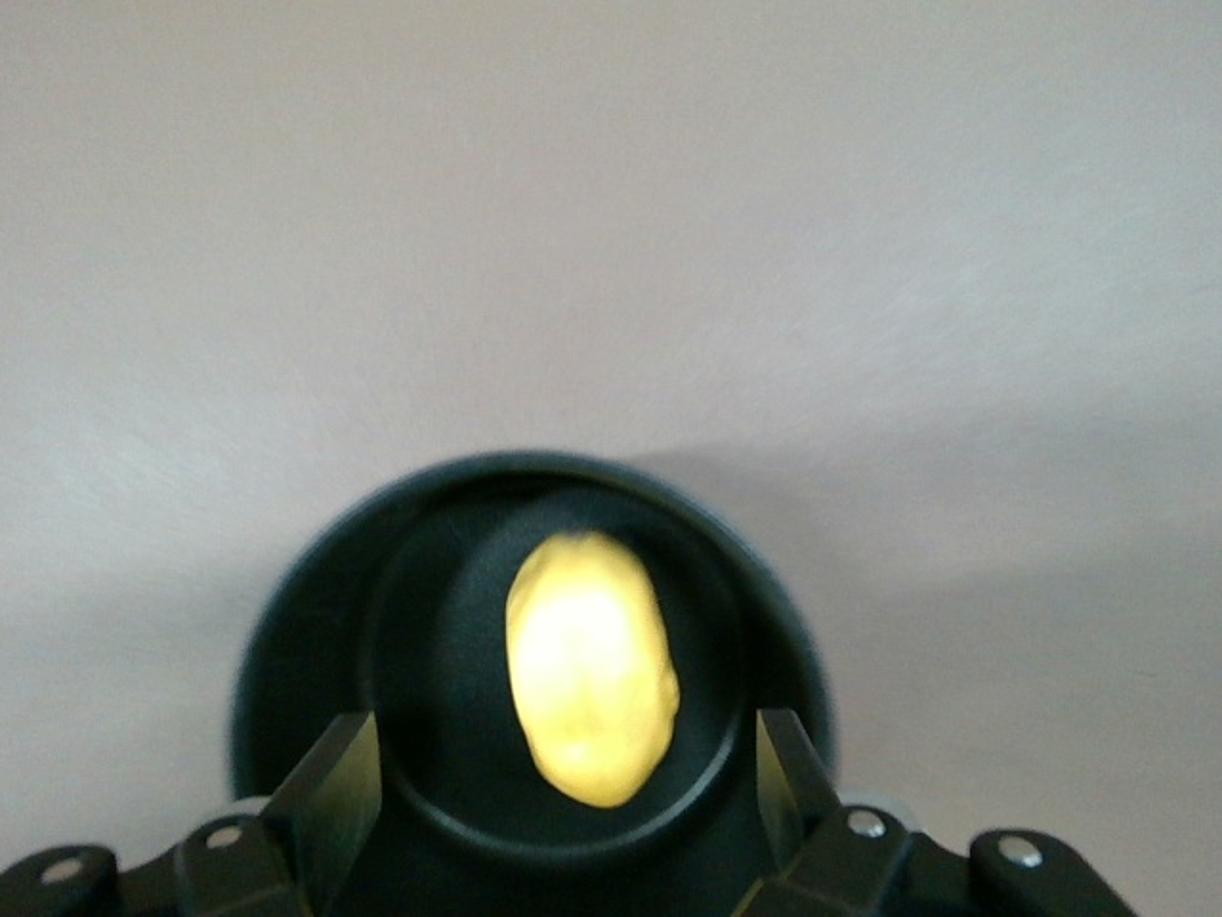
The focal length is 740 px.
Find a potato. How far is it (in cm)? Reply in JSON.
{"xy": [594, 665], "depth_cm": 24.1}
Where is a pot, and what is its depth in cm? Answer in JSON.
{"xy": [308, 640], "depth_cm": 24.8}
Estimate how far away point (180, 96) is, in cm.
30.1
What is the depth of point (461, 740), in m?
0.30
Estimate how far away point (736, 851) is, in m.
0.28
